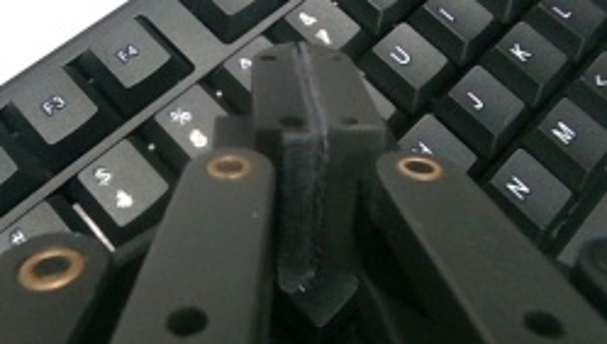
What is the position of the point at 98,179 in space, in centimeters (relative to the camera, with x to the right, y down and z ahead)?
(-3.9, 0.1, 9.9)

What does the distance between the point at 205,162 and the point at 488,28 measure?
0.084 m

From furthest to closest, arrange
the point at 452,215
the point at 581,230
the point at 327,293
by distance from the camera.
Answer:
the point at 581,230 → the point at 327,293 → the point at 452,215

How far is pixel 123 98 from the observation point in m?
0.107

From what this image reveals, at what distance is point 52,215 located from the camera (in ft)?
0.312

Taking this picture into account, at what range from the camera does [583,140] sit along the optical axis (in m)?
0.121

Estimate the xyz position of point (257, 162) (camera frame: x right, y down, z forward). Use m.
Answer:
(-0.007, -0.002, 0.079)

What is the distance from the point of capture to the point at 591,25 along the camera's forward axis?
132 millimetres

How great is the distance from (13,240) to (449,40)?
102mm

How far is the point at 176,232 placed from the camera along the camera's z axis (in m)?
0.065

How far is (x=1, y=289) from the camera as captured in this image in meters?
0.058

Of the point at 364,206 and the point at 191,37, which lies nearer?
the point at 364,206

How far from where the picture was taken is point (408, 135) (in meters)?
0.114

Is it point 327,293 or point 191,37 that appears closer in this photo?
point 327,293

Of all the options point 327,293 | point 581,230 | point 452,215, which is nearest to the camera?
point 452,215

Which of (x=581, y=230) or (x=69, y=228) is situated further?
(x=581, y=230)

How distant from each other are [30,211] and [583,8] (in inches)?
5.33

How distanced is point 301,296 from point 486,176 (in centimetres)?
5.0

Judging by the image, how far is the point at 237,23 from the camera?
0.118 meters

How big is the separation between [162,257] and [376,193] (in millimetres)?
33

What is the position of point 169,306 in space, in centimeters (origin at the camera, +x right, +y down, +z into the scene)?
(-1.4, 1.4, 5.5)

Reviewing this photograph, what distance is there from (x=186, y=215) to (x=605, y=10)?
0.404ft

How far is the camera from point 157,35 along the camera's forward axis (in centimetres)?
11.5
